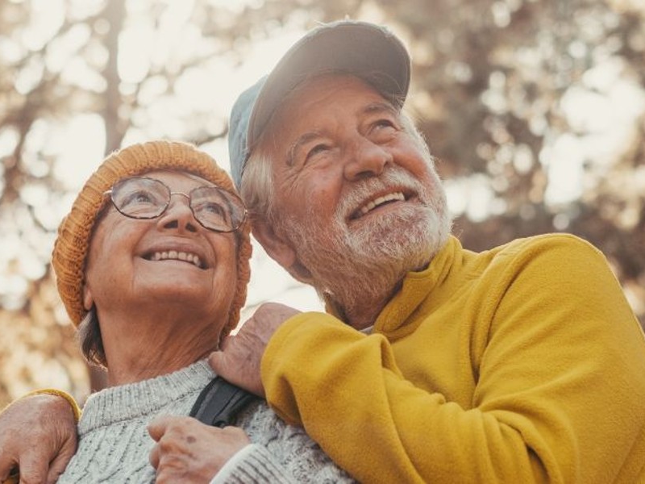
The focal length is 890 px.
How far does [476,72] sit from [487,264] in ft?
36.2

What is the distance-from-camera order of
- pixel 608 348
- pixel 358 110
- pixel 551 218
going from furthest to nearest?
pixel 551 218 → pixel 358 110 → pixel 608 348

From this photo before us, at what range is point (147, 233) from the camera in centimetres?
295

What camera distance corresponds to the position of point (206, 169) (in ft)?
10.5

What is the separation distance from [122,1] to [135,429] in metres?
10.1

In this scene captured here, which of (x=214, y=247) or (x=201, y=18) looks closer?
(x=214, y=247)

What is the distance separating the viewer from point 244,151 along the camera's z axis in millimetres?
3361

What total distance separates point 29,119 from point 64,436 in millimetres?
10964

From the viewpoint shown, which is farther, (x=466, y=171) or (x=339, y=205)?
(x=466, y=171)

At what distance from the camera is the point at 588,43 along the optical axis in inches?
514

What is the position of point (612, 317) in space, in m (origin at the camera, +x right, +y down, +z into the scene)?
(0.72, 0.19, 2.24)

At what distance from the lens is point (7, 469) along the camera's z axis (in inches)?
109

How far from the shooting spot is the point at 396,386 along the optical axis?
2.13 m

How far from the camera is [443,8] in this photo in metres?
13.2

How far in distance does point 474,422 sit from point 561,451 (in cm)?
20

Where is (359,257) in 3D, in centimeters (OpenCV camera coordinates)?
(12, 5, 286)

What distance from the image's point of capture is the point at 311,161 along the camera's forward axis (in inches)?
121

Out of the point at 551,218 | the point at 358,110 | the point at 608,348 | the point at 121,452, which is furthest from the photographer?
the point at 551,218

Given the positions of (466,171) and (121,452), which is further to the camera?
(466,171)

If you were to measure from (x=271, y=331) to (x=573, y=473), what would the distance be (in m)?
0.86

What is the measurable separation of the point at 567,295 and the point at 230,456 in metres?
0.93

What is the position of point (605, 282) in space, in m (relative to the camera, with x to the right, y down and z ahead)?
(0.73, 0.11, 2.32)

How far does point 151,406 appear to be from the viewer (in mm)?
2760
